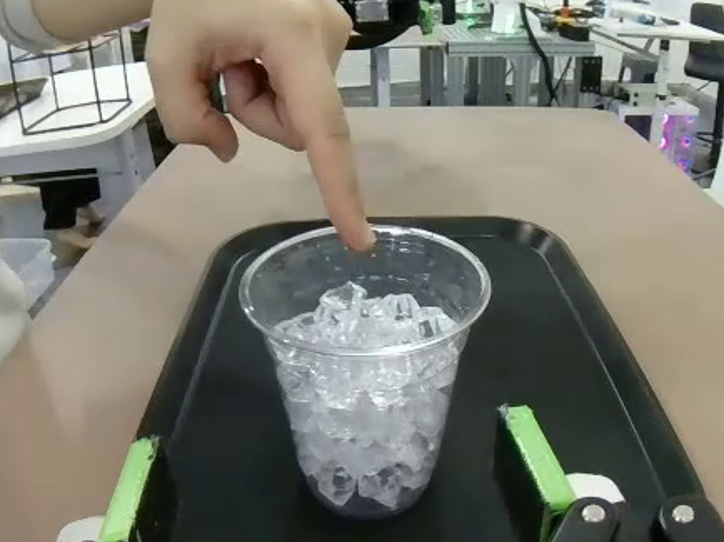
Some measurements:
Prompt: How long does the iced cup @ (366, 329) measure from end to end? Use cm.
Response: 11.1

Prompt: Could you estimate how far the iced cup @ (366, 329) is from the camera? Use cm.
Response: 23.9

